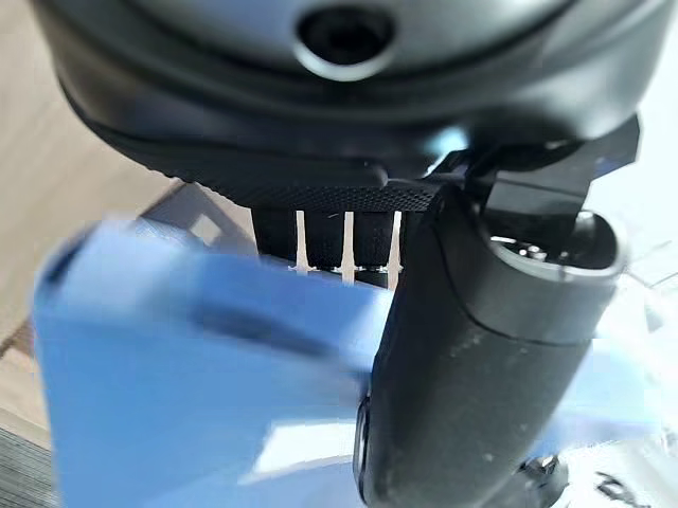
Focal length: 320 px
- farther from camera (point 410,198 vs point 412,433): point 410,198
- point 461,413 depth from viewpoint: 63mm
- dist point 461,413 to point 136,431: 126mm
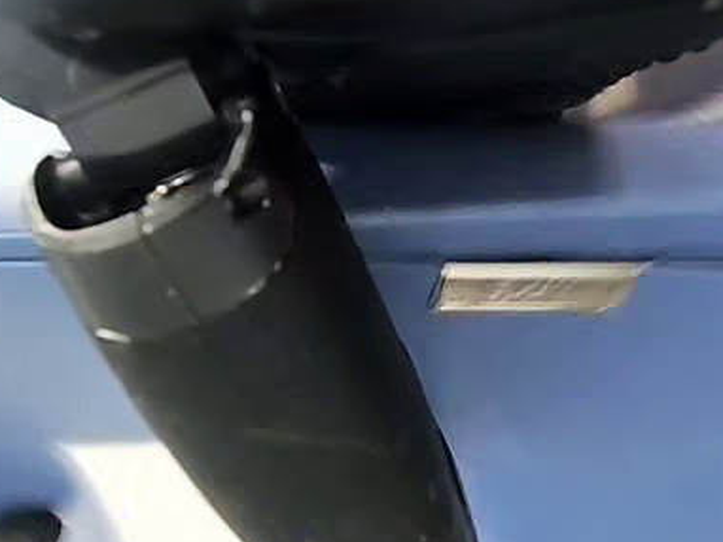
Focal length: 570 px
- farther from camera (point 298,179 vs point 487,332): point 487,332
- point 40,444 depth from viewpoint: 137mm
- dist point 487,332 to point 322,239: 41mm
